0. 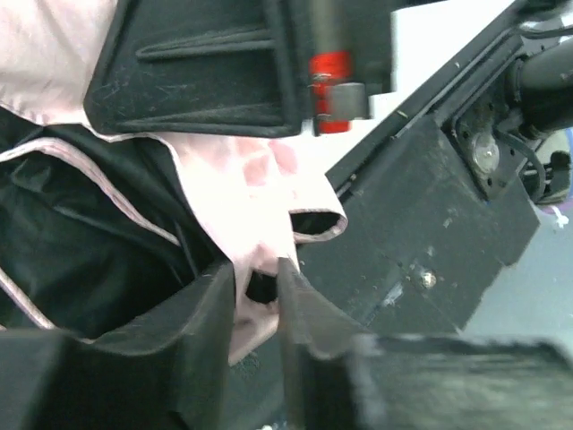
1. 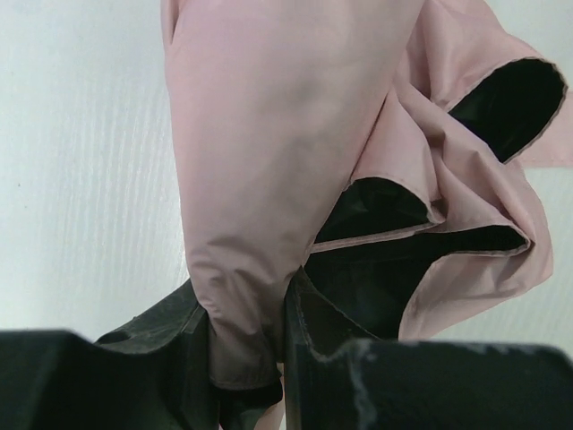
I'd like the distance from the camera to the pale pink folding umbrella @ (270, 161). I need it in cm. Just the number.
10.0
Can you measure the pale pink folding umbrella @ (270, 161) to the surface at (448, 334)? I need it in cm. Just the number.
13.4
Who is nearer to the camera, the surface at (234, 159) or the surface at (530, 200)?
surface at (234, 159)
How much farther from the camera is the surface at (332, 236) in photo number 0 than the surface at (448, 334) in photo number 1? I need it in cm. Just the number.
3.6
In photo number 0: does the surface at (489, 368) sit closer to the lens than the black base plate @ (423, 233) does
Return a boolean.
true
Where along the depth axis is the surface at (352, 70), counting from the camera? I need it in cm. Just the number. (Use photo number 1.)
10.4
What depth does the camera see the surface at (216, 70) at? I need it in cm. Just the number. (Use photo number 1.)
10.1
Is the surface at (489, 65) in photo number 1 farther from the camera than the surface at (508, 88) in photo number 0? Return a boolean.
false
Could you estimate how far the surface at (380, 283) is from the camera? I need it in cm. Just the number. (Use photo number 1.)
17.1
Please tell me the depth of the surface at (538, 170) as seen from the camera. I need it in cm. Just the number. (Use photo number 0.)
32.4
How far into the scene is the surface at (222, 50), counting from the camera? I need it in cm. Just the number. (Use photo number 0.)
10.2
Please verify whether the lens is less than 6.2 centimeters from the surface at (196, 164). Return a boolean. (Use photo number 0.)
false
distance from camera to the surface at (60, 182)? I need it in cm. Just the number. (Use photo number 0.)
14.5
